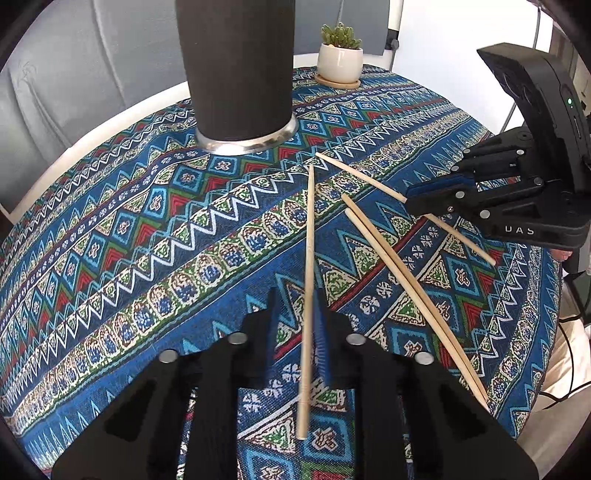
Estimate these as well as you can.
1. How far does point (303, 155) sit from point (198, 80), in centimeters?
12.0 centimeters.
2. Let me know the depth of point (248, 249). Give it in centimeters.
14.6 centimeters.
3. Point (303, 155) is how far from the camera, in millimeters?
201 millimeters.
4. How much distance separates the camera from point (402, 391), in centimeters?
6.1 centimeters.
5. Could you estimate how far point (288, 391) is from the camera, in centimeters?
10.1 centimeters.
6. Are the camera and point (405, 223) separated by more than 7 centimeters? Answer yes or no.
Yes.
